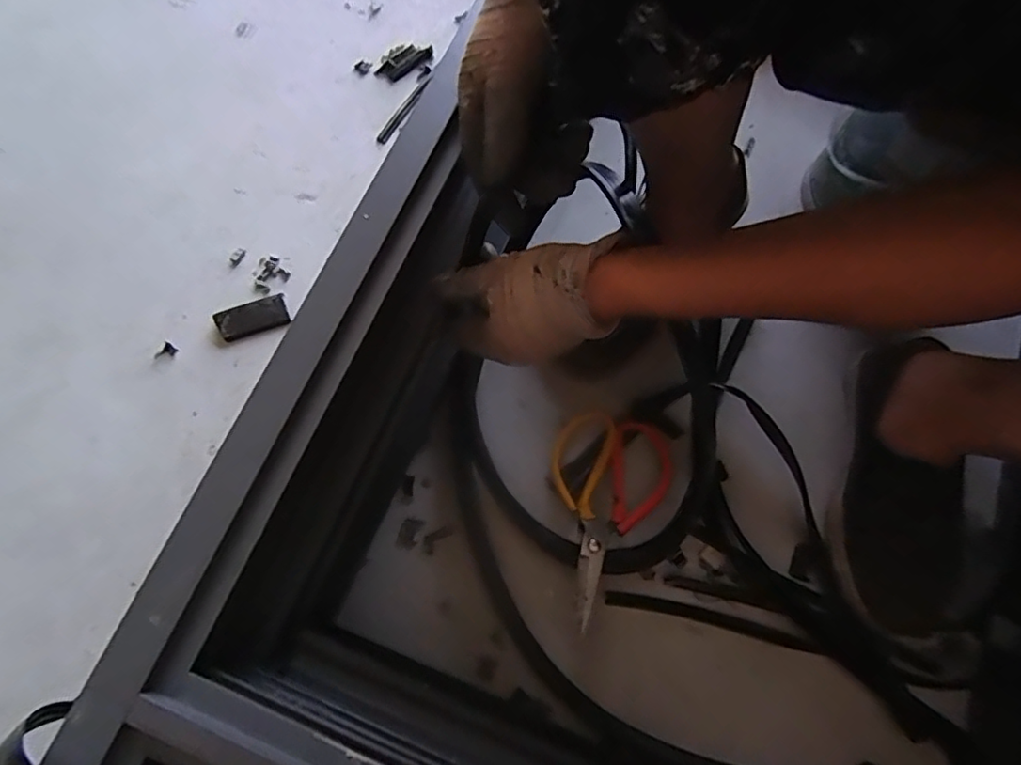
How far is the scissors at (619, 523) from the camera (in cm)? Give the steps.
Edge pixels: (670, 449), (577, 610)
Real size across the view: about 15.9 cm
Apparent size = sqrt((670 - 577)^2 + (610 - 449)^2) = 186 px
Focal length: about 580 px
Distance from the camera = focal length * real size / apparent size = 580 * 15.9 / 186 = 49.6 cm
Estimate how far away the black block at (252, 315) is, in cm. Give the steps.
Edge pixels: (217, 330), (286, 307)
Real size across the view: about 7.1 cm
Apparent size = sqrt((286 - 217)^2 + (330 - 307)^2) = 73 px
Distance from the camera = focal length * real size / apparent size = 580 * 7.1 / 73 = 56.4 cm
